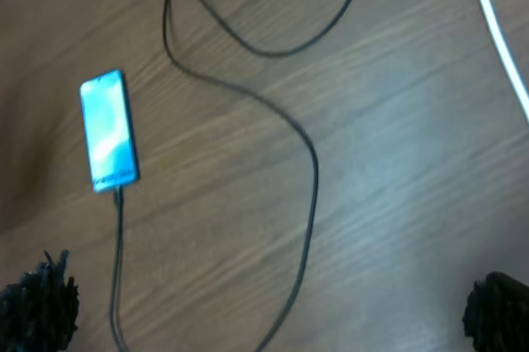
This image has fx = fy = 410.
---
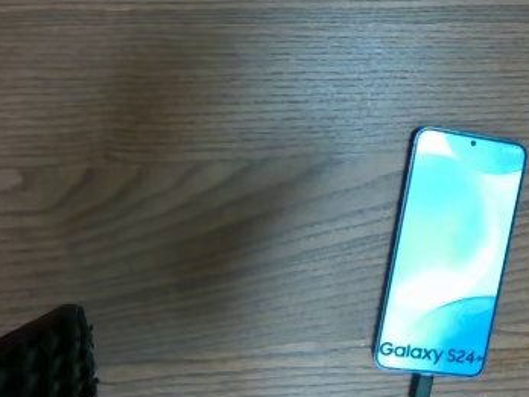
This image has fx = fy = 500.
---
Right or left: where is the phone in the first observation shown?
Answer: Left.
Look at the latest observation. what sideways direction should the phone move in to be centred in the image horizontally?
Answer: Left.
